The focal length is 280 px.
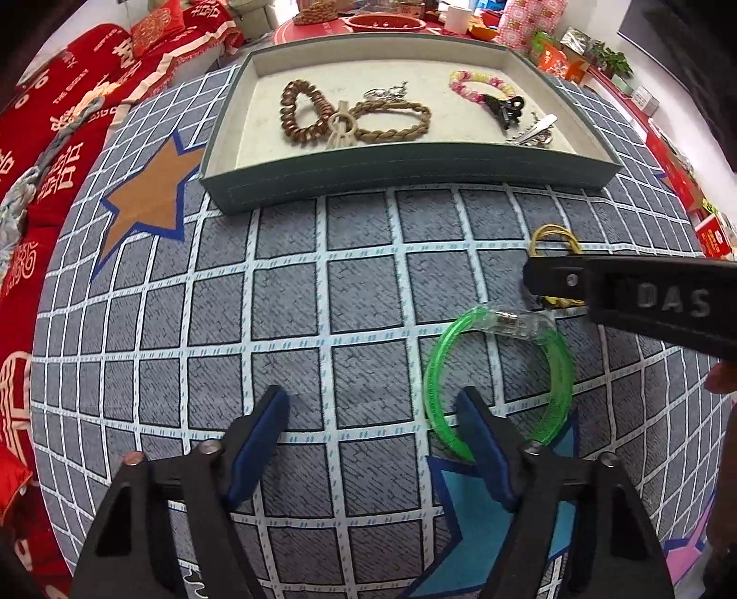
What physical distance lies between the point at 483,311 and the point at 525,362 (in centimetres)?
2.7

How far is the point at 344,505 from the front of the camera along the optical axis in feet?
0.27

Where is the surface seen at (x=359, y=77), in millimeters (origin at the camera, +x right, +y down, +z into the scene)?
(-9, -174, 154)

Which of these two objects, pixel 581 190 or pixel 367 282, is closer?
pixel 367 282

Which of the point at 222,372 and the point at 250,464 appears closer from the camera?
the point at 250,464

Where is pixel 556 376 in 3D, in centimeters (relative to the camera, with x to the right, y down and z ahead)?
(7.5, 2.5, 9.7)

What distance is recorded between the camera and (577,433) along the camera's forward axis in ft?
0.29

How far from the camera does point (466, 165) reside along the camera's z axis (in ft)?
0.36

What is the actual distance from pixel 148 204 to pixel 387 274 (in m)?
0.15

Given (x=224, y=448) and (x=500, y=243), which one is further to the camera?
(x=500, y=243)

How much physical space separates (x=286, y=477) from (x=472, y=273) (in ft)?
0.35

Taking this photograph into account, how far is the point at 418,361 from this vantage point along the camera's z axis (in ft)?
0.33

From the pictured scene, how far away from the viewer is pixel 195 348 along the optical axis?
9.9 cm

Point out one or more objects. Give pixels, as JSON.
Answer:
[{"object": "translucent green plastic bangle", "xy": [498, 383]}]

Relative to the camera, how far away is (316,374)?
9.7 centimetres

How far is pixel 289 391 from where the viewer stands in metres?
0.10

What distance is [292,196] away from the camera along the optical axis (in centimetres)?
11.6

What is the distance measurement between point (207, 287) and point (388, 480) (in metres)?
0.10
